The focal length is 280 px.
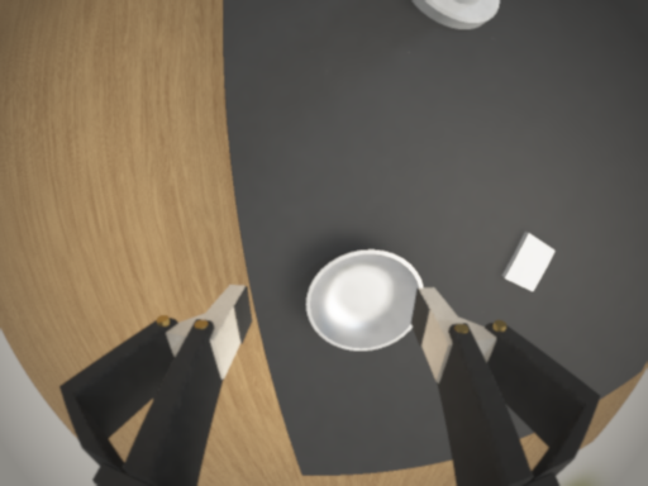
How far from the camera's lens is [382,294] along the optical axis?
0.841 ft

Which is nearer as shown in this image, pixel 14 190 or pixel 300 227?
pixel 300 227

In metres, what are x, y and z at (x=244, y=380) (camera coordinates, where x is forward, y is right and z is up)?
(1.458, -0.469, -0.814)

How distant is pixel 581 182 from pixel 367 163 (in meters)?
0.260

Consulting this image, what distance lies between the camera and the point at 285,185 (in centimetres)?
22.8

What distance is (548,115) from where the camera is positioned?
0.639 ft

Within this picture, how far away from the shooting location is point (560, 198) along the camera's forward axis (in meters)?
0.222

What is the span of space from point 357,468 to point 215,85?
1299mm

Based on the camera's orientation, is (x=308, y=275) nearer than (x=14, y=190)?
Yes

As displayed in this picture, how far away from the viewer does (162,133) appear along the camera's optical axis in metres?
1.007

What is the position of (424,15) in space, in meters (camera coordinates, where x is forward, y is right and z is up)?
(0.173, 0.088, 0.198)

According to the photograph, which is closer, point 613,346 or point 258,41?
point 258,41

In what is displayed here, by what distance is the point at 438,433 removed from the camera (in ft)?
1.150

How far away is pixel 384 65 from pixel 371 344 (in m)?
0.253

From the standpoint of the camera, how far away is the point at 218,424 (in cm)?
165.6

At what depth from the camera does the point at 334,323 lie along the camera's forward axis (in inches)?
10.20

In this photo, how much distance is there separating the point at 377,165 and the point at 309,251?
96mm
